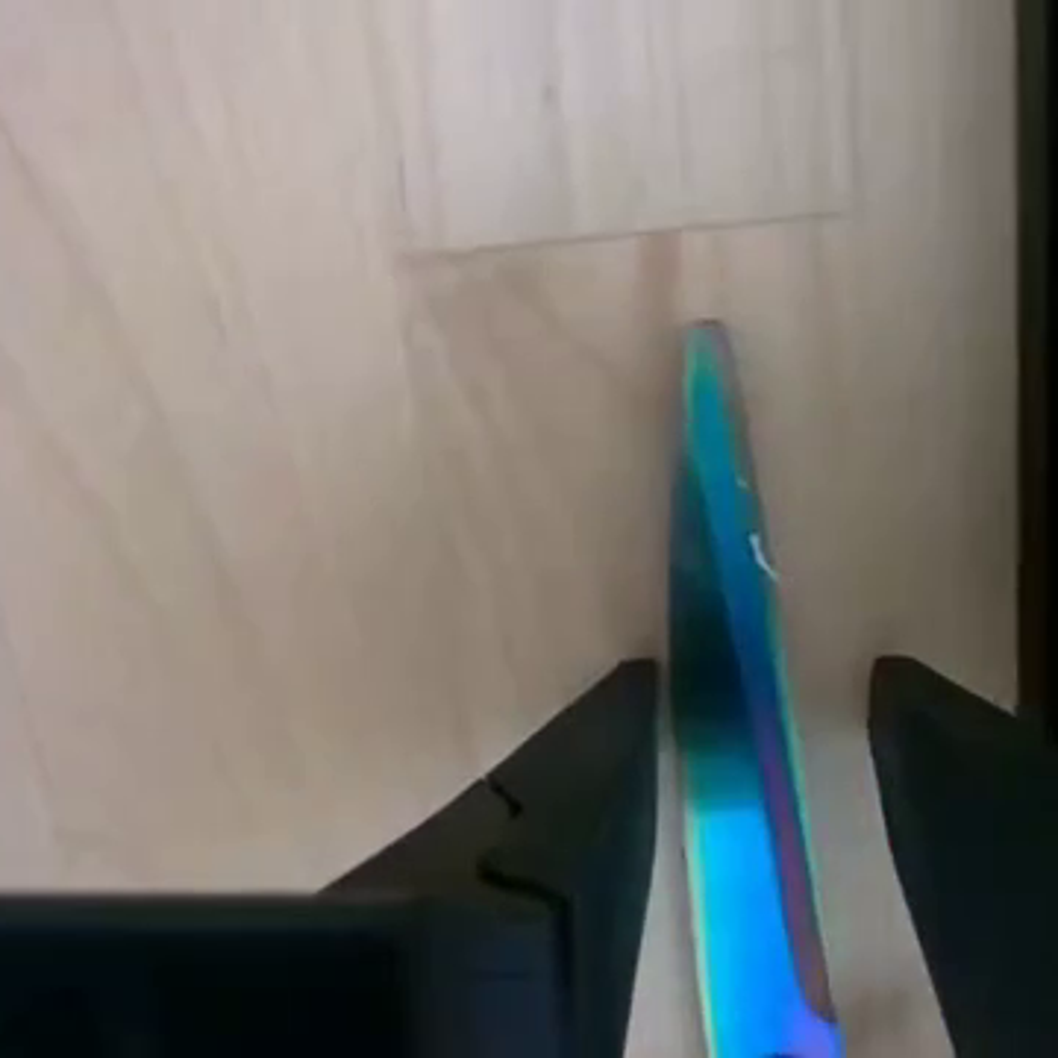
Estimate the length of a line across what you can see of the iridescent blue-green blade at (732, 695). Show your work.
Physical size ≈ 1.2 cm
Edges: (672, 704), (788, 687)
Size in pixels = √((788 - 672)² + (704 - 687)²) = 117 px
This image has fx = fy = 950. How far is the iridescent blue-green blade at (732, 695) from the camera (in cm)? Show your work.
Distance from the camera = focal length · physical size / size in pixels = 950 · 1.2 / 117 = 9.7 cm
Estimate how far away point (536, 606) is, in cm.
9.0
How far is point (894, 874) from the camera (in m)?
0.10
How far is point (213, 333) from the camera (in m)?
0.08
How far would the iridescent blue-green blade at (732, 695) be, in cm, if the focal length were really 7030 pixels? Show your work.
Distance from the camera = focal length · physical size / size in pixels = 7030 · 1.2 / 117 = 72.1 cm
